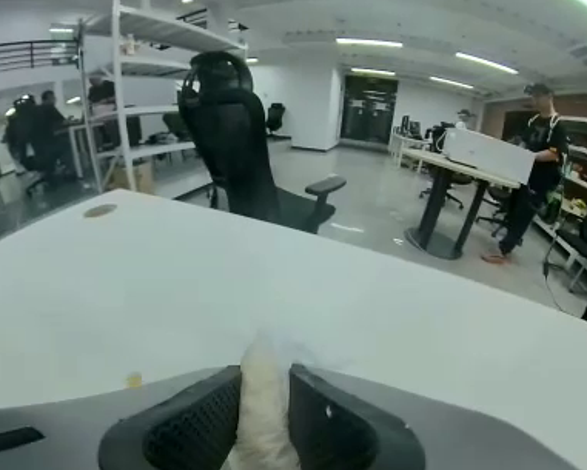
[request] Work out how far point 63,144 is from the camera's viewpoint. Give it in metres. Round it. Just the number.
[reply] 2.09
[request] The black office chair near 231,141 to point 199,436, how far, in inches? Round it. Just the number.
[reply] 31
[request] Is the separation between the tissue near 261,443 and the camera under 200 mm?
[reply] Yes.
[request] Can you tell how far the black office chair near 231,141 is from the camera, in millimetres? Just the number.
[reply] 735
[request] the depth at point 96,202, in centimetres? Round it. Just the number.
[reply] 34
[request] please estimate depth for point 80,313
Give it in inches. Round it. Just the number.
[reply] 5
